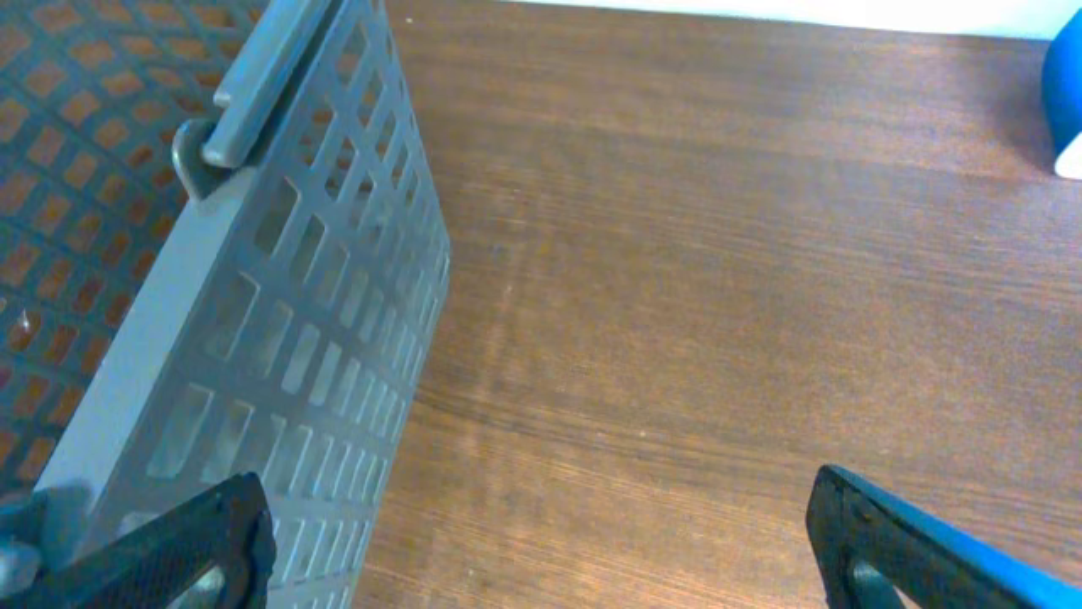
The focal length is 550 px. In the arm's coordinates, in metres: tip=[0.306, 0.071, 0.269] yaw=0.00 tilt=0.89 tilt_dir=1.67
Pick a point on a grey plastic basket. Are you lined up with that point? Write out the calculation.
Grey plastic basket: at (257, 373)
Spot straight below the gripper: (595, 543)
Gap right in the image ~ -0.108 m
Gap up in the image ~ 0.049 m
Image right, in the arm's axes = (cos(yaw), sin(yaw)) = (cos(0.00), sin(0.00)) = (1.000, 0.000)
Image up, in the arm's axes = (-sin(yaw), cos(yaw)) = (0.000, 1.000)
Move = gap right * image right + gap up * image up = -0.108 * (1.000, 0.000) + 0.049 * (0.000, 1.000) = (-0.108, 0.049) m
Goal = tip + move = (0.306, 0.071) + (-0.108, 0.049) = (0.198, 0.120) m
Distance to move = sqrt((-0.108)**2 + 0.049**2) = 0.119 m
Lined up (within 0.02 m)? 0.119 >= 0.02, so no
